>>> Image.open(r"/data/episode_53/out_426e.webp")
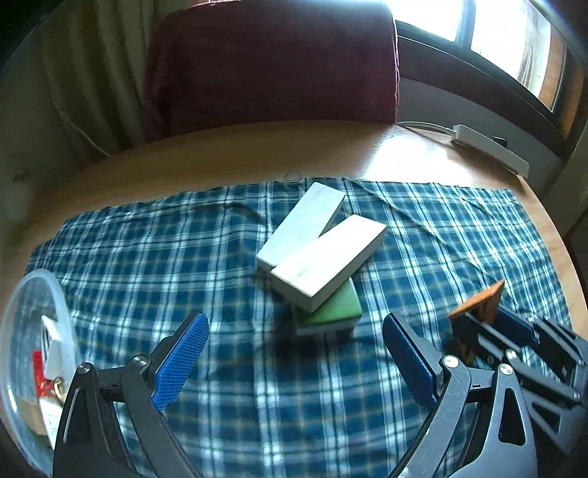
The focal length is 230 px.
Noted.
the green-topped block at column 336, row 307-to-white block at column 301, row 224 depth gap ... 0.042 m
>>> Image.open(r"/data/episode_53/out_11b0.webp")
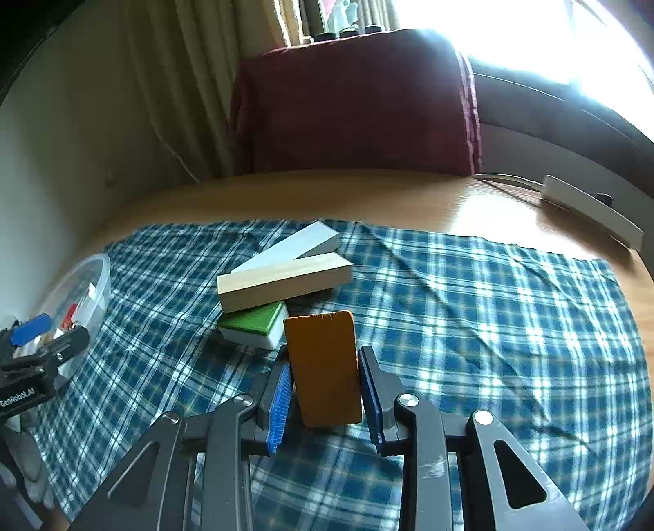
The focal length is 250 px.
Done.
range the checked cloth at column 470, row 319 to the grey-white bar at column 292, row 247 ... 0.143 m
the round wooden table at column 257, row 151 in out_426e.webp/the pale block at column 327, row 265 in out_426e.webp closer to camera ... The pale block
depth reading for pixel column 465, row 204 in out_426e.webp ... 0.201 m
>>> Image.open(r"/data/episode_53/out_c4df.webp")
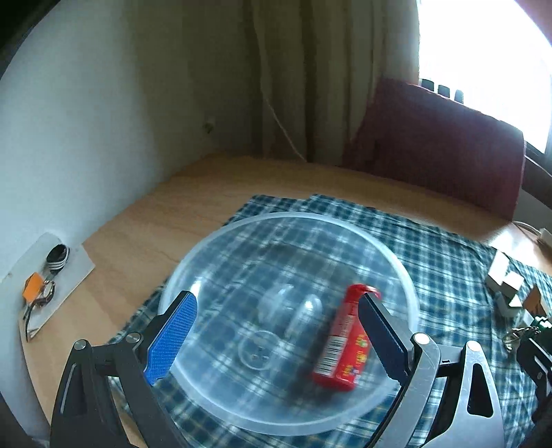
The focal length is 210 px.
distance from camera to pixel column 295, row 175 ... 0.415 m
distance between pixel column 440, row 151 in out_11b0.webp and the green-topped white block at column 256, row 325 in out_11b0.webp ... 0.335 m
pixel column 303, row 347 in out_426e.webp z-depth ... 0.127 m
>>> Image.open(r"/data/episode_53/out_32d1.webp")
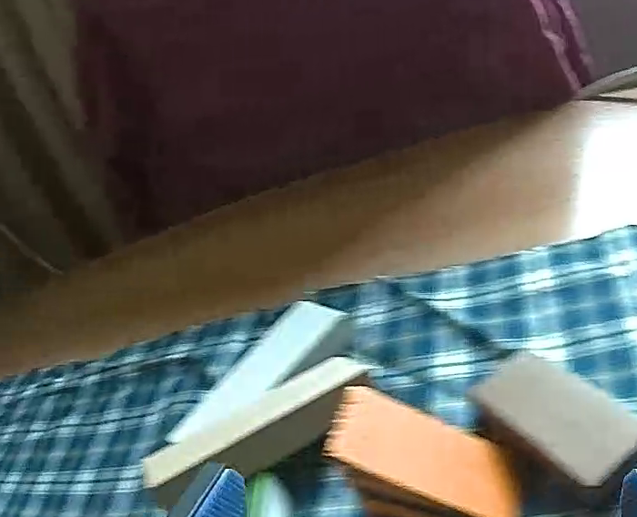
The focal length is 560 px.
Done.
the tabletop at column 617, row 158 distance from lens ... 0.278 m
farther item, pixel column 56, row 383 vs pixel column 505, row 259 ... Pixel column 56, row 383
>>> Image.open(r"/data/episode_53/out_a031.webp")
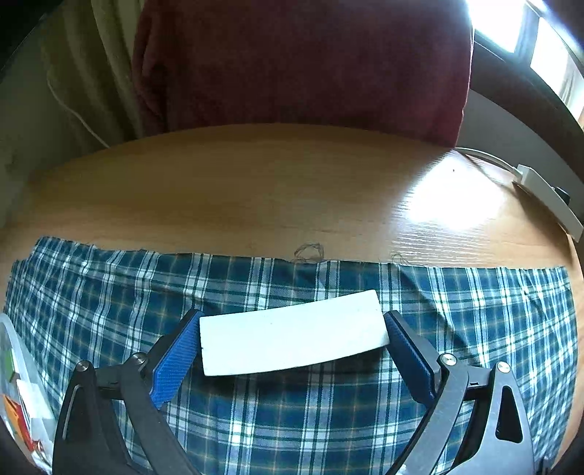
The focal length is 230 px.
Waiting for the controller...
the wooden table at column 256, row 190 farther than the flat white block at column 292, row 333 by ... 0.083 m
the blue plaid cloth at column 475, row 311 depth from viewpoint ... 0.120 m
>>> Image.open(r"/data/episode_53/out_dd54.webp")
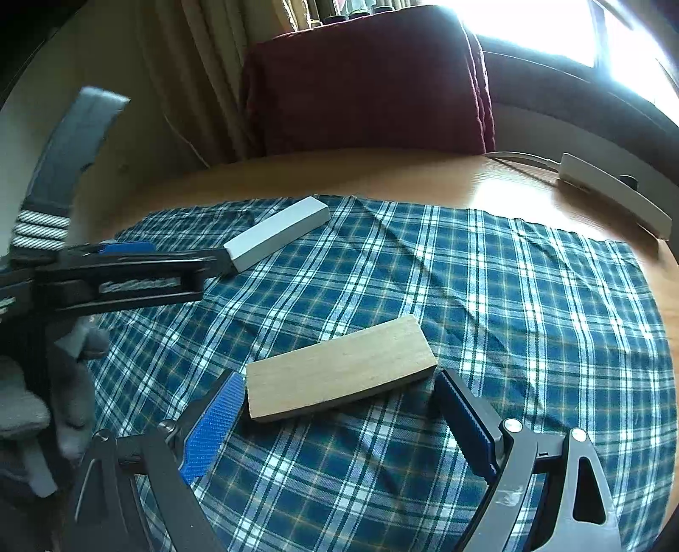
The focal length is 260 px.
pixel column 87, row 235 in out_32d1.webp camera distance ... 0.737 m
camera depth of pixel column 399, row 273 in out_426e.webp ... 0.158 m
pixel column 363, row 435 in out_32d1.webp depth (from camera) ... 0.153 m
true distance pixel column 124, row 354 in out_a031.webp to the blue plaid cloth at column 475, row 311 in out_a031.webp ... 0.253 m
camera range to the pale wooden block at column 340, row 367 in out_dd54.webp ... 0.116 m
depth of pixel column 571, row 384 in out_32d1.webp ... 0.160 m
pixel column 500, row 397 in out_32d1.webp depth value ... 0.170 m
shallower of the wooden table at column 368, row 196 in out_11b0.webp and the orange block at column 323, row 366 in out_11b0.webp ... The orange block
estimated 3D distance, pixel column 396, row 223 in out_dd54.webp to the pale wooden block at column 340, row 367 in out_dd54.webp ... 0.126 m
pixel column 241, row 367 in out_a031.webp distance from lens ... 0.093 m
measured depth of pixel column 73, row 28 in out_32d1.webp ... 0.543 m
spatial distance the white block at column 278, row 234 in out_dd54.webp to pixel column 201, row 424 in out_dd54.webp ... 0.154 m
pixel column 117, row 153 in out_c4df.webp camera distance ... 0.335 m
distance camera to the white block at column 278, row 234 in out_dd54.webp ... 0.197 m
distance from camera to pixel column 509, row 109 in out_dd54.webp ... 0.334 m
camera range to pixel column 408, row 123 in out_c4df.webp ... 0.384 m
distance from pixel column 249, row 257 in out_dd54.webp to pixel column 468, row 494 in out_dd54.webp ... 0.204 m
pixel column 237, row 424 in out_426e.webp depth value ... 0.100 m
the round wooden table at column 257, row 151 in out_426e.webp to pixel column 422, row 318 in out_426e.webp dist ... 0.243 m
